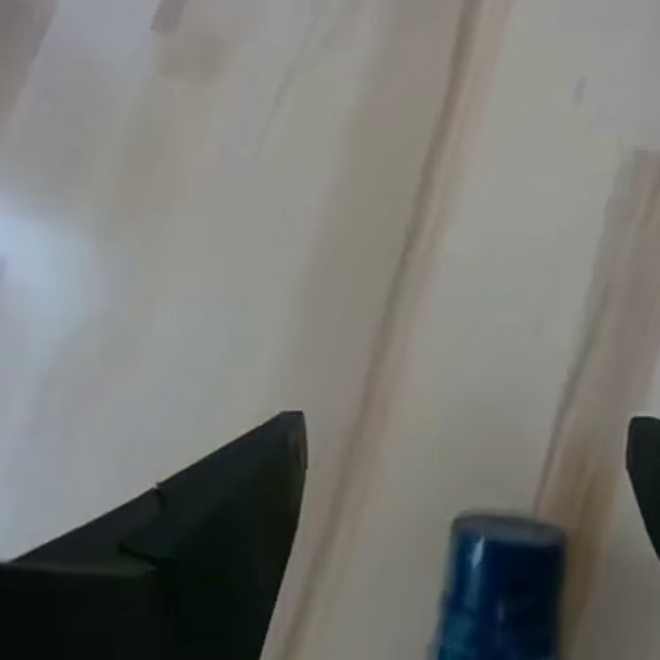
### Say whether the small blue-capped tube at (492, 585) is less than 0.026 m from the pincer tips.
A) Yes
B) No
B)

